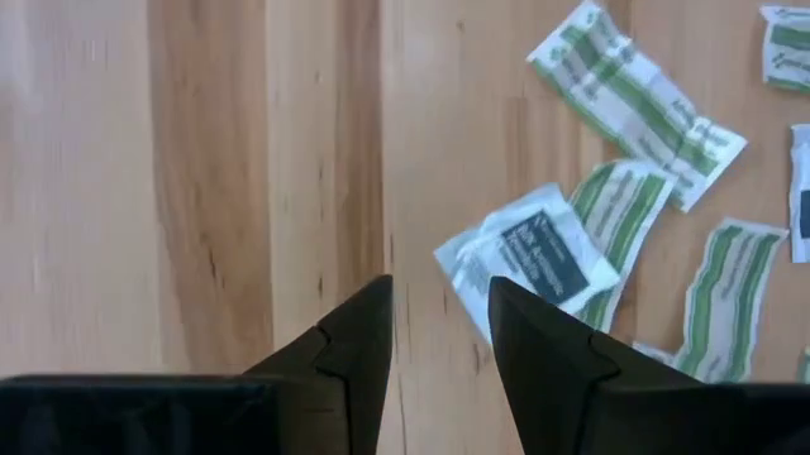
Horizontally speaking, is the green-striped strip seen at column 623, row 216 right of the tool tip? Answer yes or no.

yes

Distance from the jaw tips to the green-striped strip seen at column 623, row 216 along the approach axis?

About 61mm, forward only.

